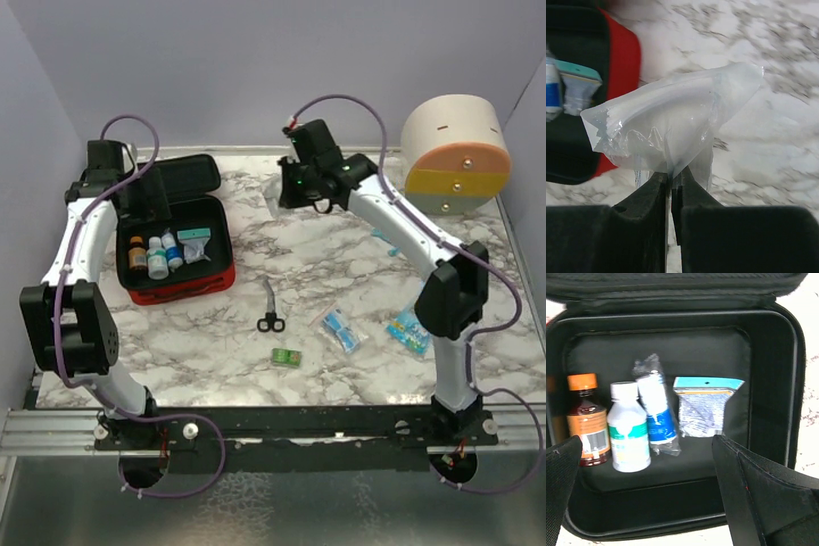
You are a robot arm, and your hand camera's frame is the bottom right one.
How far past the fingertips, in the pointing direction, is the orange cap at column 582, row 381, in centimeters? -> approximately 9.4 cm
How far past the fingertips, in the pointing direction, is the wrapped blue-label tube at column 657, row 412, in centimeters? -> approximately 8.2 cm
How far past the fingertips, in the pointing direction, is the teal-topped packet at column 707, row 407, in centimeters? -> approximately 9.3 cm
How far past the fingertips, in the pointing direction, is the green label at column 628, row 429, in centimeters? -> approximately 6.0 cm
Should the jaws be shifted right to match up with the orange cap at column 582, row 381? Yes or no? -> no
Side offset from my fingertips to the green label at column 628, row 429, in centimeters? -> left by 2.5 cm
